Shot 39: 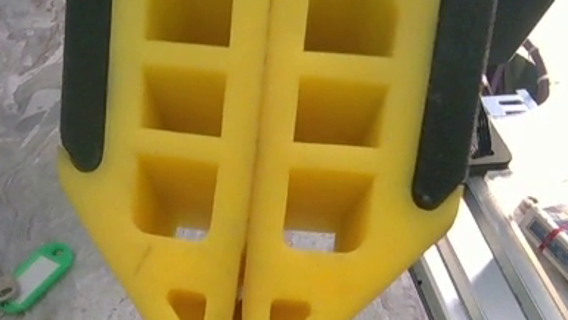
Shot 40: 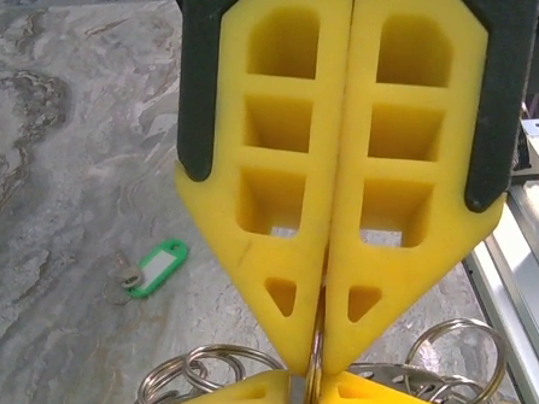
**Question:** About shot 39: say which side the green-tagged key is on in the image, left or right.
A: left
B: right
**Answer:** A

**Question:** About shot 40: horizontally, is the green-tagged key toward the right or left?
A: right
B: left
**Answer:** B

